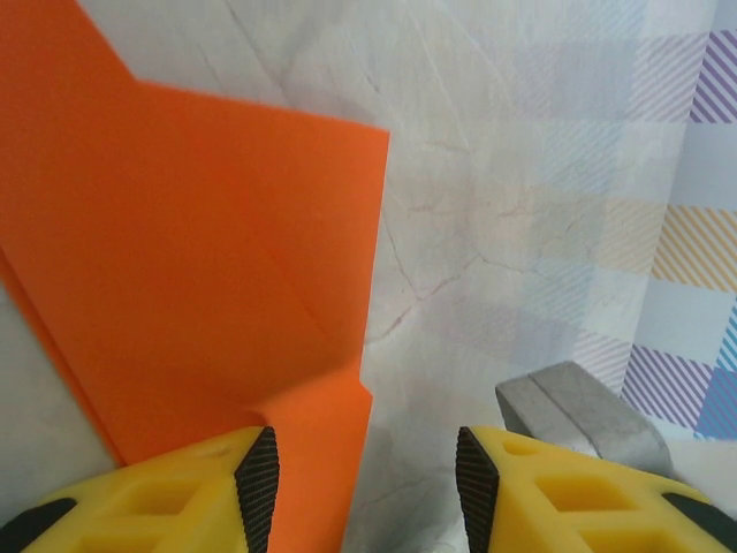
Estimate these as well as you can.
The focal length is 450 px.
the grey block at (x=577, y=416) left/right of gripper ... right
